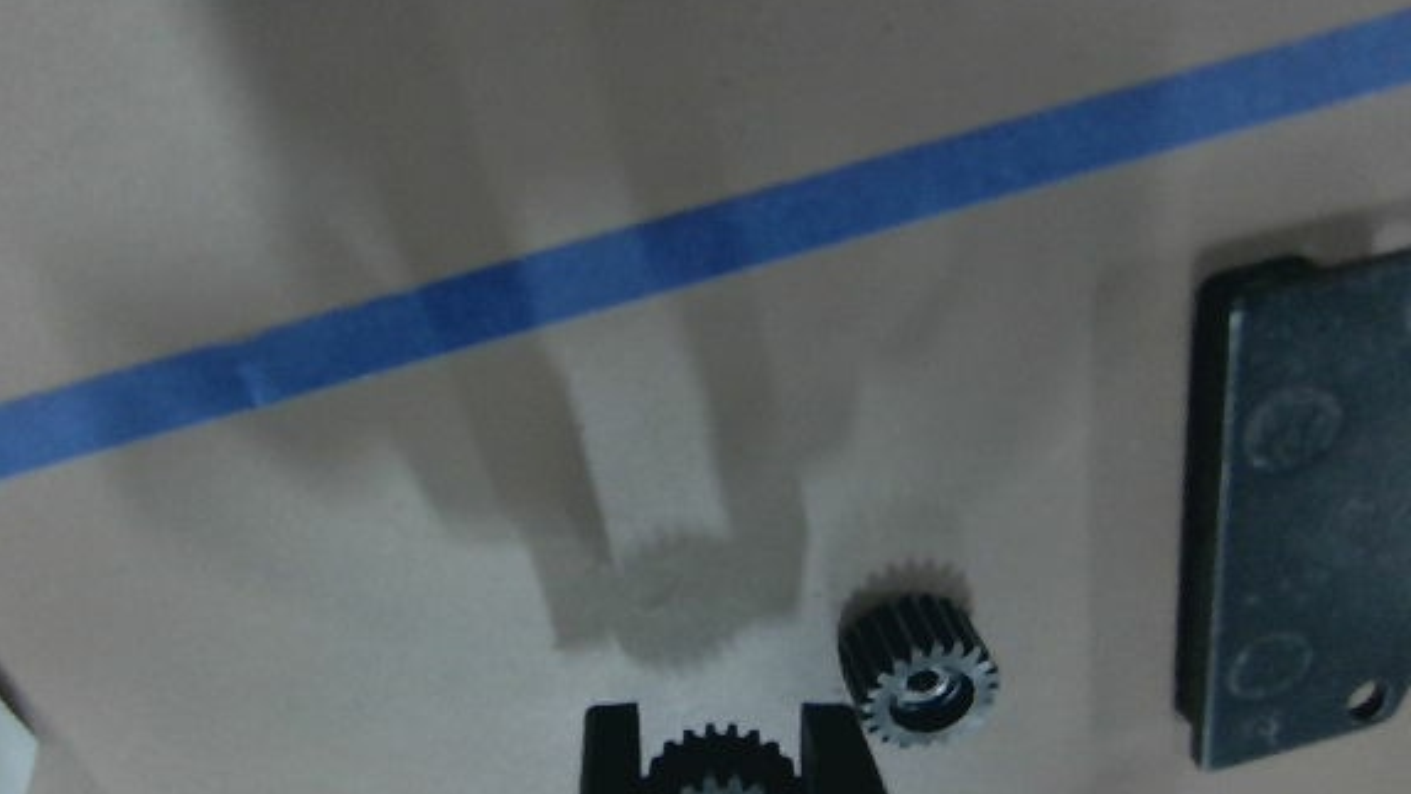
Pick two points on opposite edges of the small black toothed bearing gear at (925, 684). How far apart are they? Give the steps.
Physical size ≈ 2.3 cm
Edge pixels: (889, 600), (948, 738)
Apparent size = √((948 − 889)² + (738 − 600)²) = 150 px
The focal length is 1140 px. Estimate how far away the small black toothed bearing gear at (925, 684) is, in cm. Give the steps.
Distance from the camera = focal length × physical size ÷ apparent size = 1140 × 2.3 ÷ 150 = 17.5 cm
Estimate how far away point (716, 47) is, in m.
0.130
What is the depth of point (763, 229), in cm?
14.1
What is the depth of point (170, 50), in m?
0.122
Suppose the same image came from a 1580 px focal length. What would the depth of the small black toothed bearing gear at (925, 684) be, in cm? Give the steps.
Distance from the camera = focal length × physical size ÷ apparent size = 1580 × 2.3 ÷ 150 = 24.2 cm
